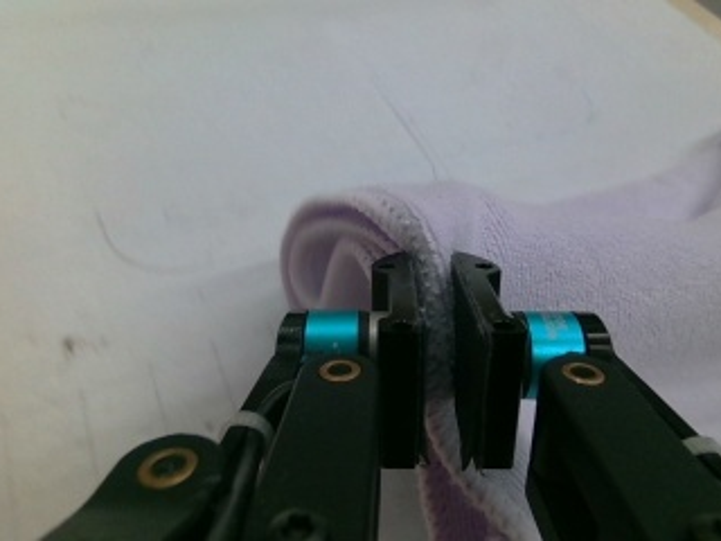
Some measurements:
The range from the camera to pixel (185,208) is 19 cm.
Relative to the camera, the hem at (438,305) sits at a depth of 10 cm.
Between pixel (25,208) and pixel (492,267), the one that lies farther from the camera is pixel (25,208).
